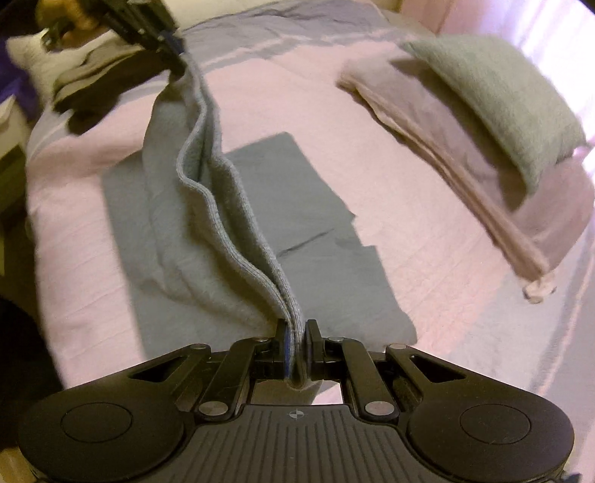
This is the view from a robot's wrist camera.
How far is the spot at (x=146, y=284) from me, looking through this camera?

About 28 cm

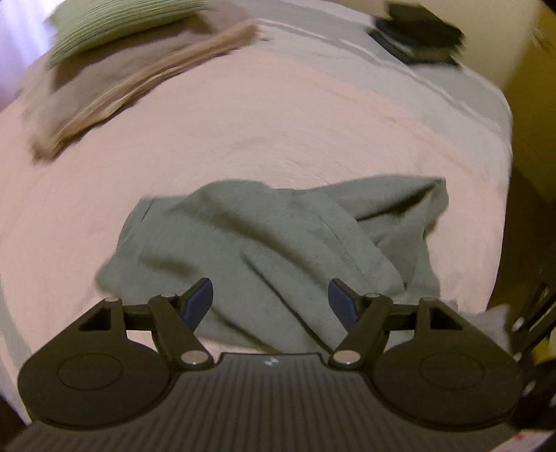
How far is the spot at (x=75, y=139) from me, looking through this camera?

About 42 cm

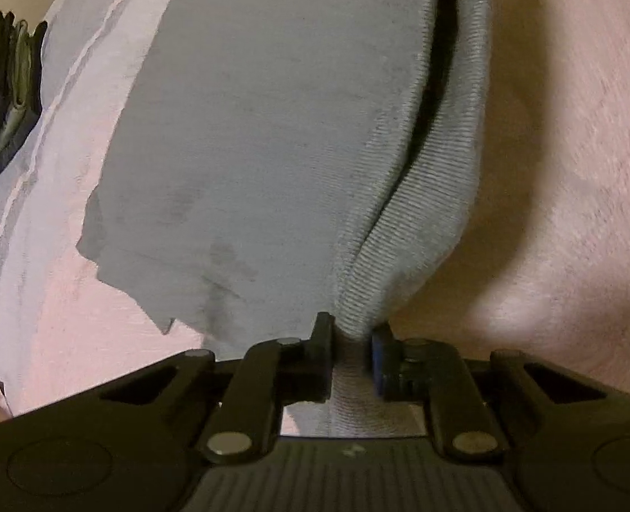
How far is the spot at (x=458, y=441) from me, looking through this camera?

About 6 cm

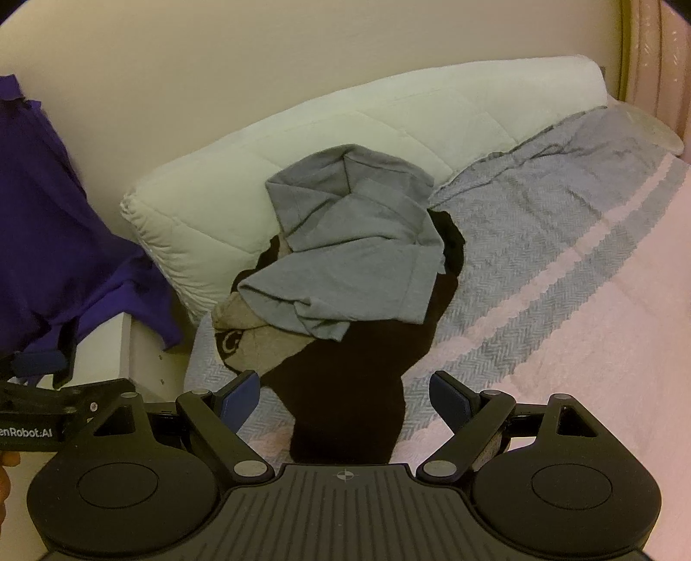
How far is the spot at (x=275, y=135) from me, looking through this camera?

About 50 cm

